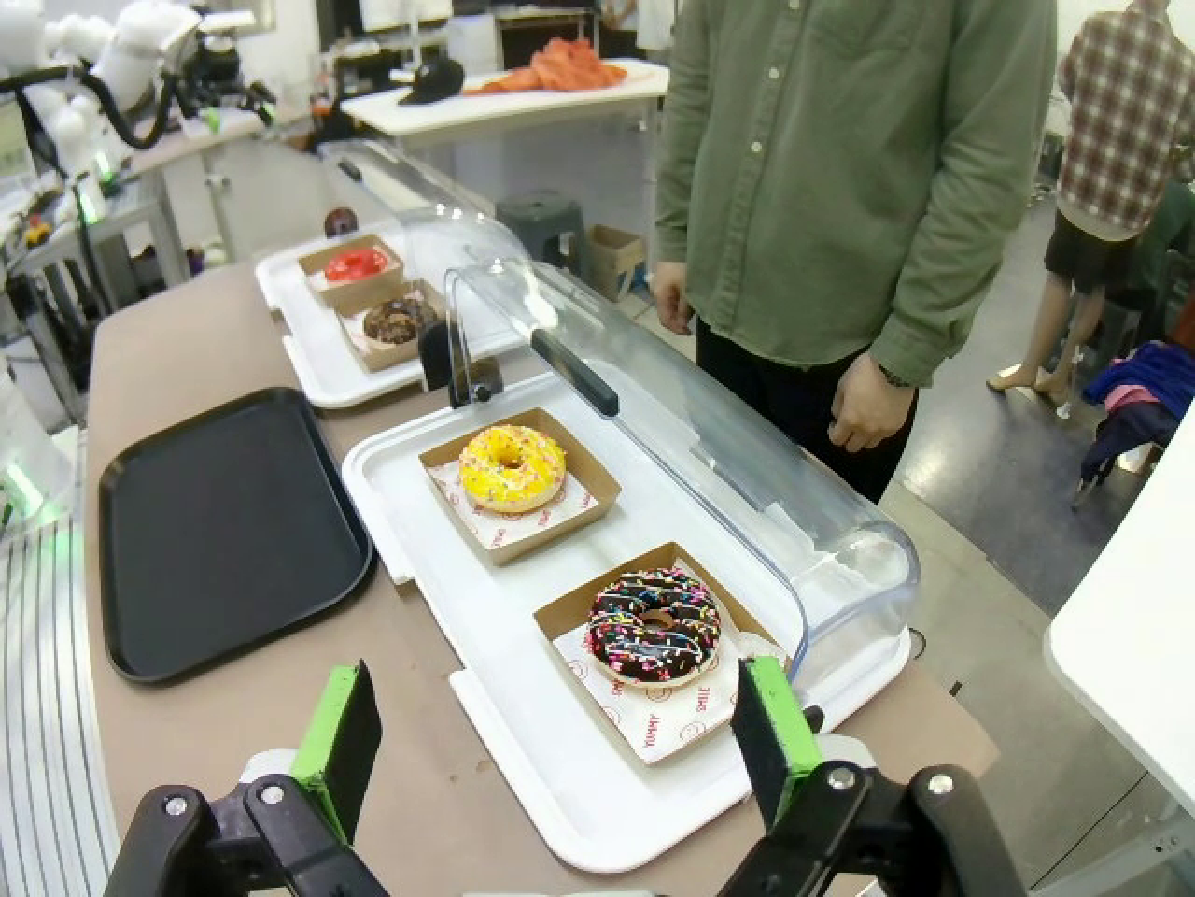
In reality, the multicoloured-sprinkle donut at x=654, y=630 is 9.2cm wide.
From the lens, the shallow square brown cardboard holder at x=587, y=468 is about 59.5cm away.
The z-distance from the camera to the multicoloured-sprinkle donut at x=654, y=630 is 45.1cm.
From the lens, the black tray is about 56.8cm away.
